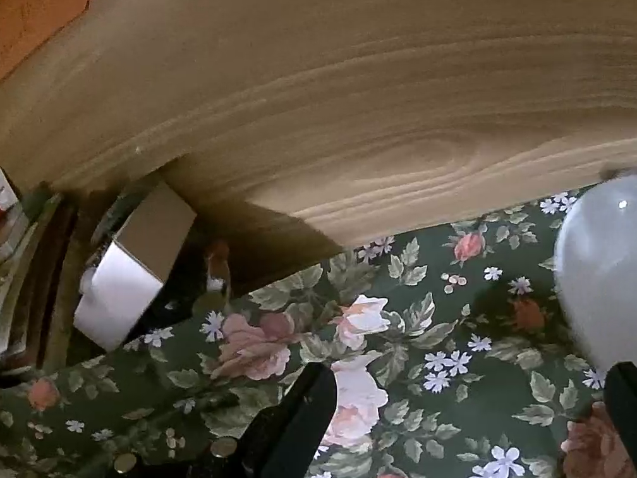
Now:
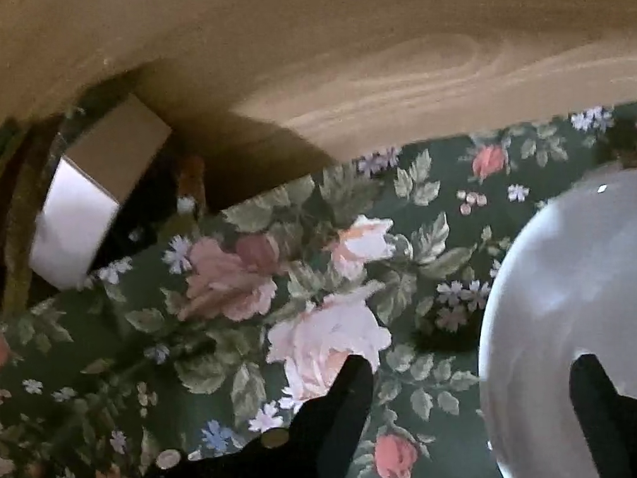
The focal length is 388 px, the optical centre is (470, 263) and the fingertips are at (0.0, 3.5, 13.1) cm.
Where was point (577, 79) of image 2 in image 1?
[546, 170]
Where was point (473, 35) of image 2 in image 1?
[452, 141]
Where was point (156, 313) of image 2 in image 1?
[192, 373]
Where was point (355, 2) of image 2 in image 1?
[353, 116]
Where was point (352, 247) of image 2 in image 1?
[354, 321]
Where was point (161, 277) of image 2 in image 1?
[198, 344]
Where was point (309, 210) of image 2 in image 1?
[319, 292]
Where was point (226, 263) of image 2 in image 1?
[252, 335]
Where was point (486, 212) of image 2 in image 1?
[466, 291]
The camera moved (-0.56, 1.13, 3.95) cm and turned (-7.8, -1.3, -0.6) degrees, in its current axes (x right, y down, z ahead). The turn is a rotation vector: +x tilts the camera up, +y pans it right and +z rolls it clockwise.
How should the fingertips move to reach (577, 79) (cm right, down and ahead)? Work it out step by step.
In image 1: (546, 170)
Lens distortion: too large to triangulate
Depth ~ 20.8 cm
Right of the camera ~ 6.4 cm
Down from the camera ~ -11.0 cm
Offset = (right, down, depth) - fingertips = (6.4, -11.0, 20.8) - (0.0, 3.5, 13.1) = (6.4, -14.5, 7.7) cm
If I closed now, would that point be between the fingertips? no
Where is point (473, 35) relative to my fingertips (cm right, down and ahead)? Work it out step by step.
In image 1: (452, 141)
Lens distortion: too large to triangulate
Depth ~ 16.9 cm
Right of the camera ~ 0.1 cm
Down from the camera ~ -11.3 cm
Offset = (right, down, depth) - fingertips = (0.1, -11.3, 16.9) - (0.0, 3.5, 13.1) = (0.1, -14.8, 3.8) cm
If I closed now, would that point be between the fingertips? no
